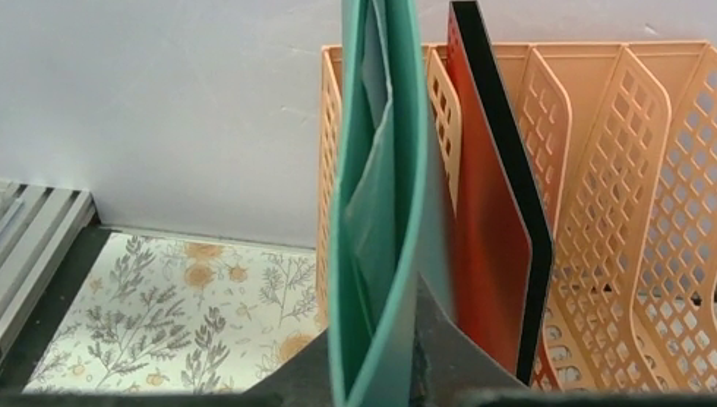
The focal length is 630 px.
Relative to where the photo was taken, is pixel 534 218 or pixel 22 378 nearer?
pixel 534 218

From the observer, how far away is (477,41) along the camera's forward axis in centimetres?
40.4

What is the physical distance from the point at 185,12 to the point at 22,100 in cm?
21.2

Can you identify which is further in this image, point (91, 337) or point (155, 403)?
point (91, 337)

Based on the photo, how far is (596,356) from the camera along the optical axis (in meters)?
0.58

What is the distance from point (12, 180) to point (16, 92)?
12.8 centimetres

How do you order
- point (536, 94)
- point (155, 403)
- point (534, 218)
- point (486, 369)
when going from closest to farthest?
point (155, 403), point (486, 369), point (534, 218), point (536, 94)

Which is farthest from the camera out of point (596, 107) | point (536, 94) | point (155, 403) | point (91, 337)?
point (91, 337)

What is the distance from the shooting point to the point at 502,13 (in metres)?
0.52

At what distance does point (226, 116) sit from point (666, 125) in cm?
39.9

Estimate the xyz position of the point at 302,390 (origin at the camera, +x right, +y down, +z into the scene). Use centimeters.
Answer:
(-0.7, 2.3, 8.0)

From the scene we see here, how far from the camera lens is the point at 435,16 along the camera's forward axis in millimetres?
533

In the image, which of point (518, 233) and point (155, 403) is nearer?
point (155, 403)

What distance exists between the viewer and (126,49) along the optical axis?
590 mm

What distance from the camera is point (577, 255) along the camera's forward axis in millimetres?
593

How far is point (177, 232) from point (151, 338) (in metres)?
0.18

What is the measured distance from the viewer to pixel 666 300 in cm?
58.2

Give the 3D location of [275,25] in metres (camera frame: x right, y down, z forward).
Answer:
(-0.071, -0.154, 0.555)

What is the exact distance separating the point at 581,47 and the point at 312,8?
0.740 feet

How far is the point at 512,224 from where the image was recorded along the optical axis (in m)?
0.31

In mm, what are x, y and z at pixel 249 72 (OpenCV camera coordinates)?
(-100, -121, 591)

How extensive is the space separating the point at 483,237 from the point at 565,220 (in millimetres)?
267

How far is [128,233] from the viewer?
0.69m
